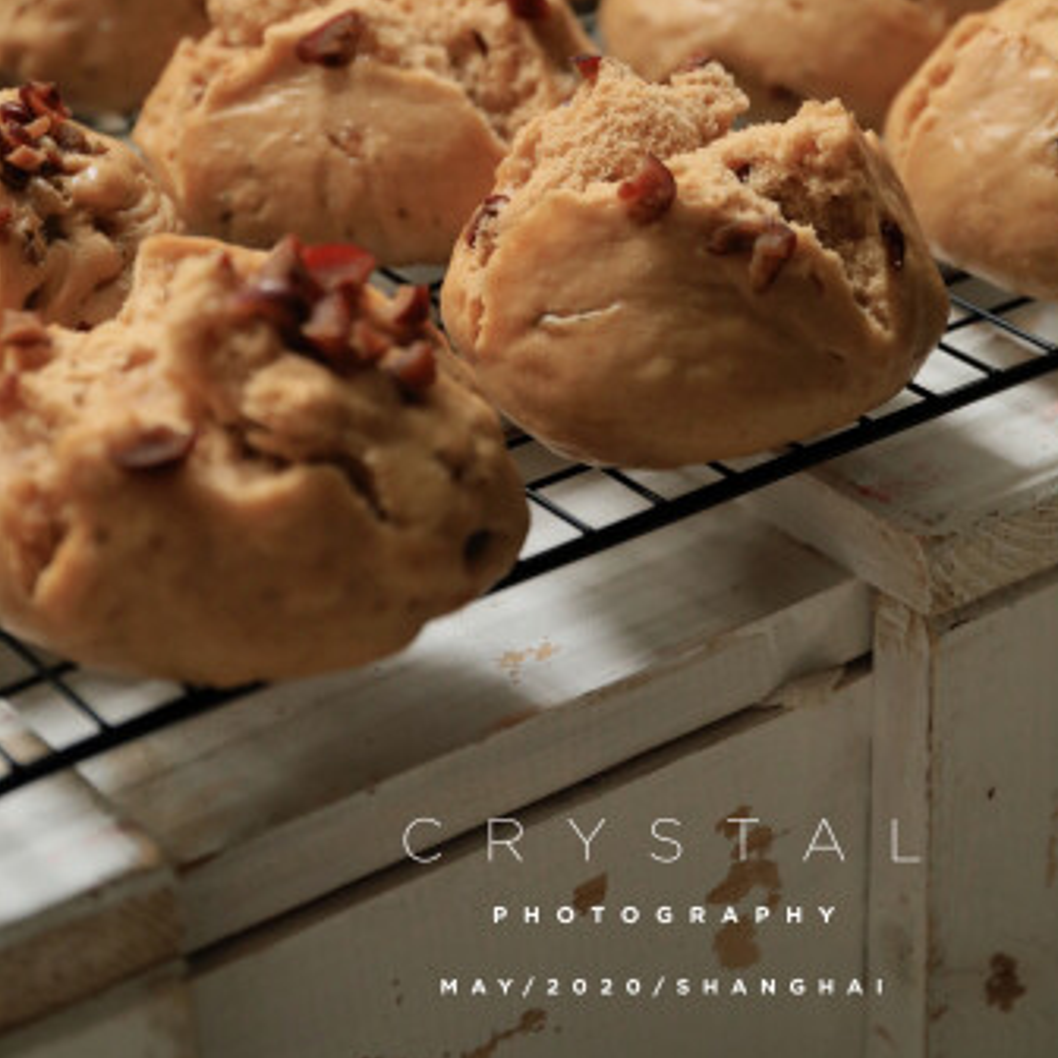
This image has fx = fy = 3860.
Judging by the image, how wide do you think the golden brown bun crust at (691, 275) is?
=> Around 7.3 centimeters.
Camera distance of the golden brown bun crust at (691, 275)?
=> Around 56.9 centimeters.
